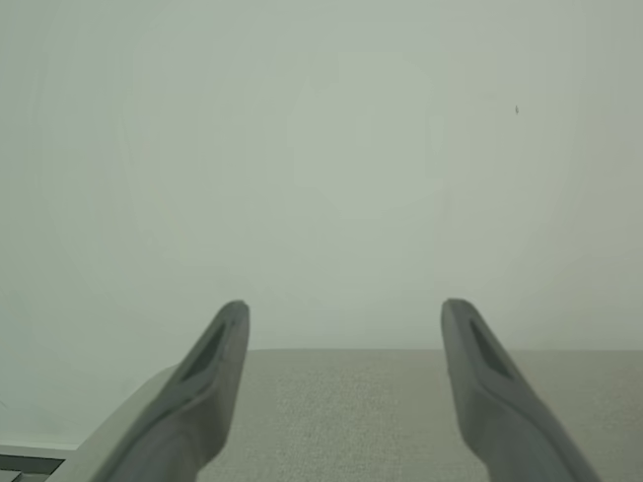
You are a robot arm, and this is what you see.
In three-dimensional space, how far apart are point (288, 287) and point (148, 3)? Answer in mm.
407mm

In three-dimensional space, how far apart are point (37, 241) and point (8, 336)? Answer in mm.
190mm

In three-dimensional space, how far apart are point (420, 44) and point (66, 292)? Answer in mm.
628mm

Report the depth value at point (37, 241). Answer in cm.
75.0cm

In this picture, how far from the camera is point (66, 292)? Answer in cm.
76.0cm

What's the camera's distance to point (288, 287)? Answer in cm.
69.3cm

